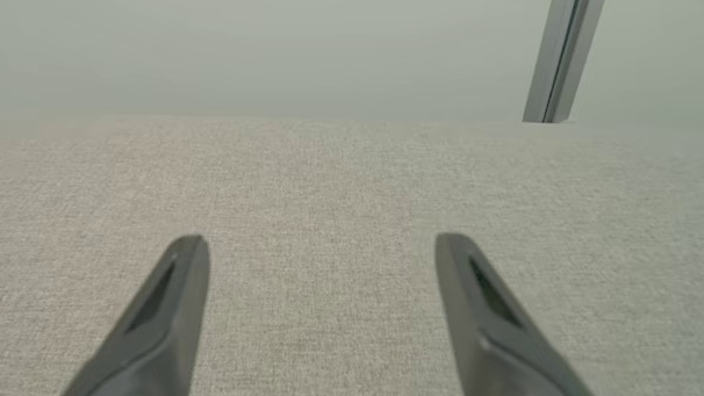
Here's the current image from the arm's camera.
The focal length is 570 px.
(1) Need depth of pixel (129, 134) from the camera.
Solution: About 408 mm.
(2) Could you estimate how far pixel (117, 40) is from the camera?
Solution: About 652 mm.
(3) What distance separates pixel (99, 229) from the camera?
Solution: About 299 mm.
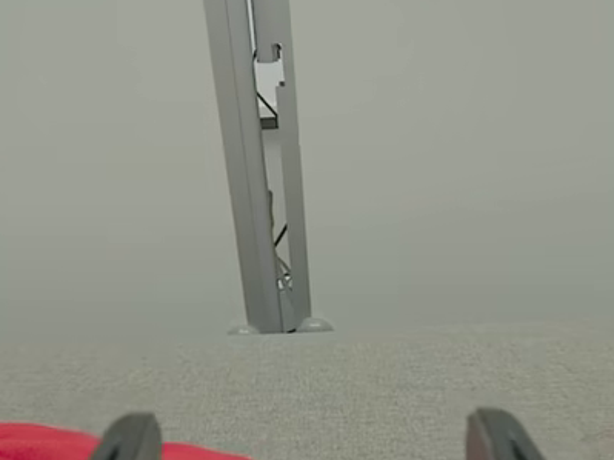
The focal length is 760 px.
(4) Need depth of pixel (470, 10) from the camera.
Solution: About 635 mm.
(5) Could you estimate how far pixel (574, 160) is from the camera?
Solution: About 670 mm.
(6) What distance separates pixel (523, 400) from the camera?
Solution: About 350 mm.
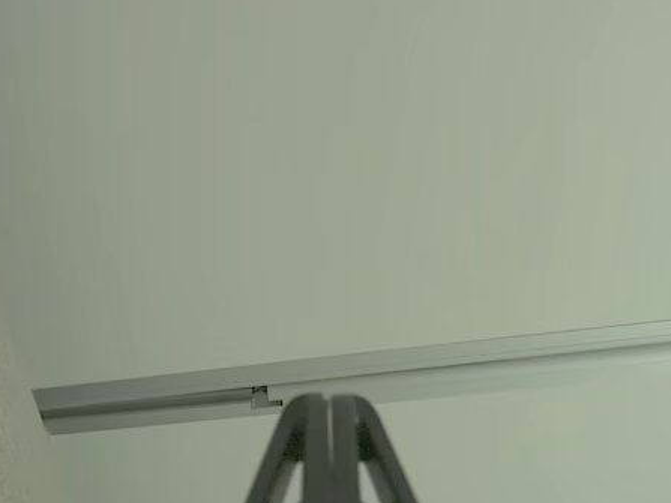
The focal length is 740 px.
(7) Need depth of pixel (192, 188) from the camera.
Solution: About 622 mm.
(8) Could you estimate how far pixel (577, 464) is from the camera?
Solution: About 749 mm.
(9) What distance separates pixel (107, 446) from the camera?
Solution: About 715 mm.
